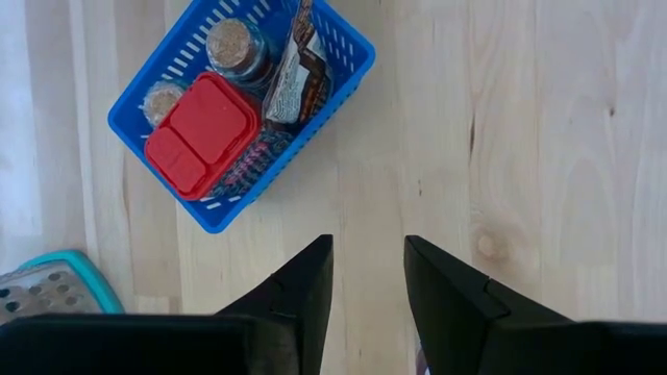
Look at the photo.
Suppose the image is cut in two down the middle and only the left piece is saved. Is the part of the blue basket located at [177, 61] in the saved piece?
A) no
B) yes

B

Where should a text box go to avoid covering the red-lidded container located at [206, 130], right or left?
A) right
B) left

A

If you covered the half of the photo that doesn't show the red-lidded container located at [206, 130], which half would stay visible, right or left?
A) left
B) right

A

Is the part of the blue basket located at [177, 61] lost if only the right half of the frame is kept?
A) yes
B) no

A

